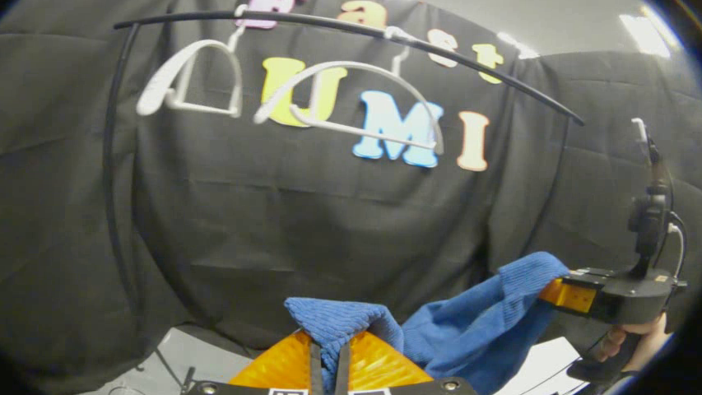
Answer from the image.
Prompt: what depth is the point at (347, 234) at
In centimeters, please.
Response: That's 103.4 cm.

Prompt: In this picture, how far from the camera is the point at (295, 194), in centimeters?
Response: Roughly 96.4 cm.

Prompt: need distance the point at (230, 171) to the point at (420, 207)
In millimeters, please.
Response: roughly 786 mm

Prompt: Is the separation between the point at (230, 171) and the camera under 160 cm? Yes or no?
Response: Yes.

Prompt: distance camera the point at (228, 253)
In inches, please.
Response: That's 37.5 in.

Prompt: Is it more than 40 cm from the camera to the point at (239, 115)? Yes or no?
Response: Yes.

